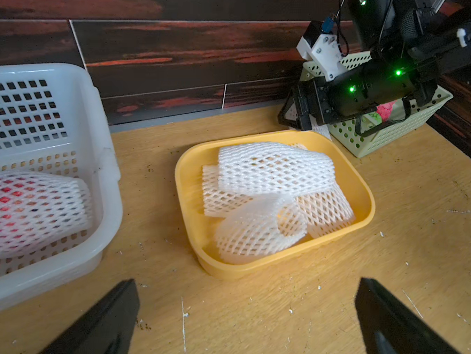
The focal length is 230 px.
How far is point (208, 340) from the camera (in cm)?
23.5
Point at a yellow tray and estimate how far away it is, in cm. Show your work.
Pixel: (367, 199)
Edges: (249, 135), (295, 258)
Size in the image = √((295 - 249)² + (258 - 135)²) = 131 px
Physical size ≈ 16.4 cm
Distance = focal length · physical size / size in the image = 230 · 16.4 / 131 = 28.8 cm
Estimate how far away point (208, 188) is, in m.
0.298
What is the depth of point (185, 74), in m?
0.395
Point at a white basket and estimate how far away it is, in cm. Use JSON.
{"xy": [102, 149], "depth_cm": 22.8}
